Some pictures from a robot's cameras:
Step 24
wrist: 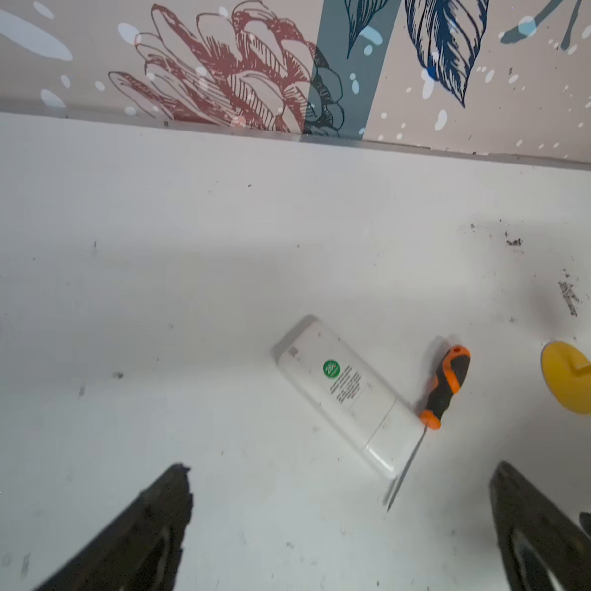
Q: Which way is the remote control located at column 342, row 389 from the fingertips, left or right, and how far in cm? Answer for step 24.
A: Right by 0.7 cm.
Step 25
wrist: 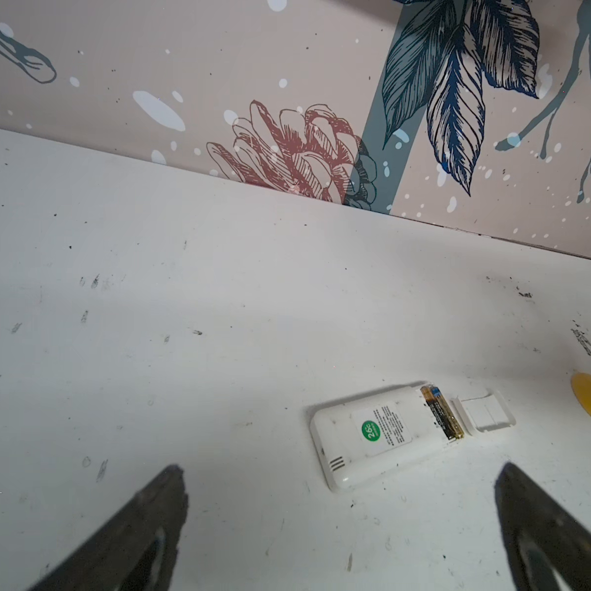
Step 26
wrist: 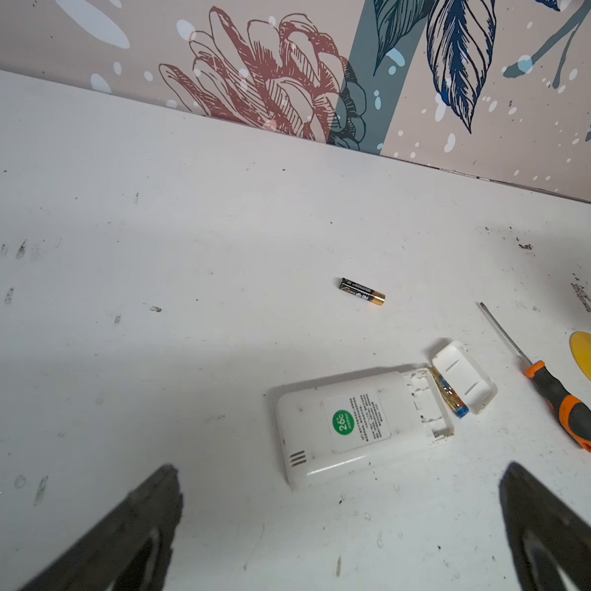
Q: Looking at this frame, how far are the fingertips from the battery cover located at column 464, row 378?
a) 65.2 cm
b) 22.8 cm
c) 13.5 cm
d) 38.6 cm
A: b
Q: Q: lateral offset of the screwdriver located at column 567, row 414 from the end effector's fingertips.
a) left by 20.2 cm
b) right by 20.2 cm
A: b
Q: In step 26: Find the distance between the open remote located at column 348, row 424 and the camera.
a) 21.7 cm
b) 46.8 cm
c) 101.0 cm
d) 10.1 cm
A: a
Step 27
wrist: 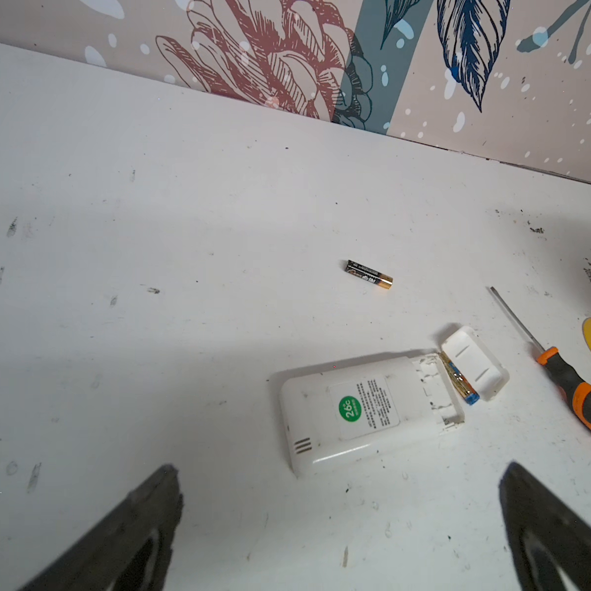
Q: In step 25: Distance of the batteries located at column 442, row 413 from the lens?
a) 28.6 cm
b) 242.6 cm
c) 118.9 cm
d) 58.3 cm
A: a
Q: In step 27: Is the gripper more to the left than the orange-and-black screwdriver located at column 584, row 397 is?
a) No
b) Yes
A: b
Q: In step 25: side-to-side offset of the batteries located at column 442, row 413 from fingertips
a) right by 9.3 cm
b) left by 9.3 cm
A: a
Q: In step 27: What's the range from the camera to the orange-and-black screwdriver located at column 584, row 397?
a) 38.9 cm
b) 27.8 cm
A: b
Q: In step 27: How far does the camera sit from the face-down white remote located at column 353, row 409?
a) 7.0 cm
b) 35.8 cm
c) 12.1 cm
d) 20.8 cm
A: d
